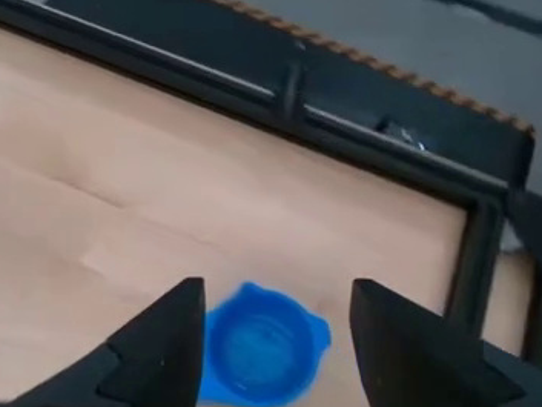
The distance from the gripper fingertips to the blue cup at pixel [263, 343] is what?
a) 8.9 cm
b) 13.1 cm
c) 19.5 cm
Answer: c)
